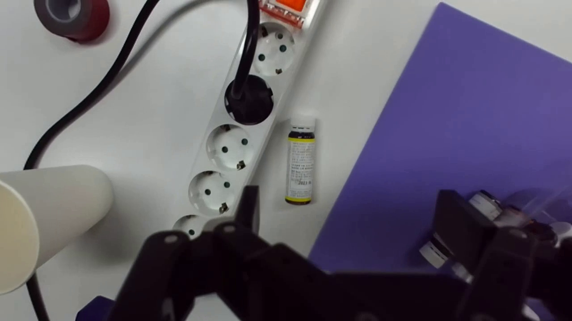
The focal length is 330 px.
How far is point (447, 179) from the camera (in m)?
0.298
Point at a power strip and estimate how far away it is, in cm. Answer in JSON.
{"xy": [228, 147], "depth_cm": 28.9}
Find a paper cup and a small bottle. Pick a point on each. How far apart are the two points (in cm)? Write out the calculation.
Paper cup: at (58, 209), depth ~ 24.8 cm
Small bottle: at (300, 166), depth ~ 28.5 cm
Offset across the image ~ 18.7 cm
Depth offset = 28.5 - 24.8 = 3.7 cm
Distance = sqrt(offset across the image**2 + depth offset**2) = sqrt(18.7**2 + 3.7**2) = 19.1 cm
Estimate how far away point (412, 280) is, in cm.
9.5
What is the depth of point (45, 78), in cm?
31.2
